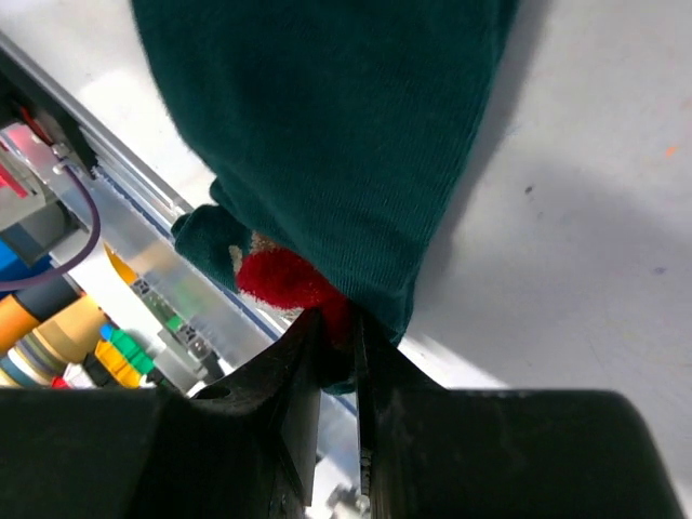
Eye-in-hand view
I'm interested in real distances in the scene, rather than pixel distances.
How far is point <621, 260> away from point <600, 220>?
My estimate is 0.3 inches.

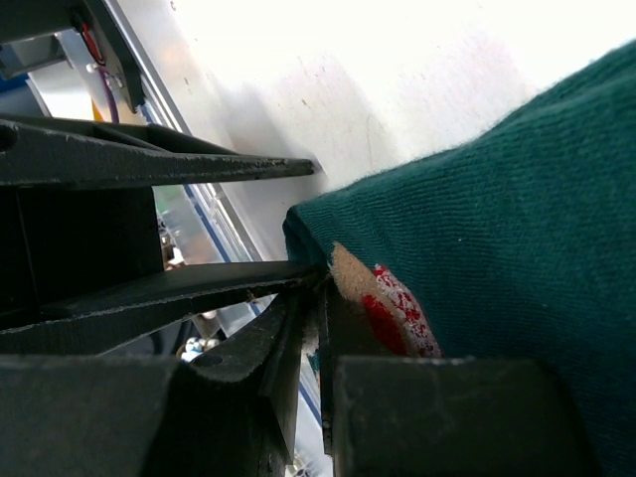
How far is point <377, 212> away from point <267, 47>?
My estimate is 2.3 inches.

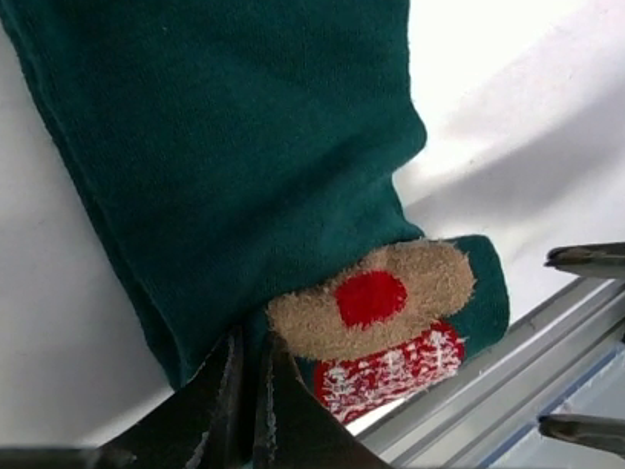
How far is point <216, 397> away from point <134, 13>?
My estimate is 2.7 inches.

